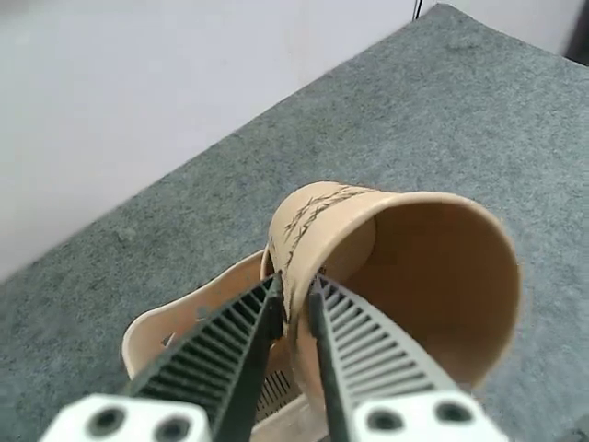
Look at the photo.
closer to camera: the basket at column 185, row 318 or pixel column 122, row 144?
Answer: basket at column 185, row 318
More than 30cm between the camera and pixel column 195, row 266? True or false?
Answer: true
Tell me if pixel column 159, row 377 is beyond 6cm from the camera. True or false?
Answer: true
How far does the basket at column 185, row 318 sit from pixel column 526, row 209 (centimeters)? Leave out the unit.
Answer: 33.4
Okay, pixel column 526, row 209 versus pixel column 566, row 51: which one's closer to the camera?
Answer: pixel column 526, row 209
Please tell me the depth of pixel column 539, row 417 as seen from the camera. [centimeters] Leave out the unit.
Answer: 29.7
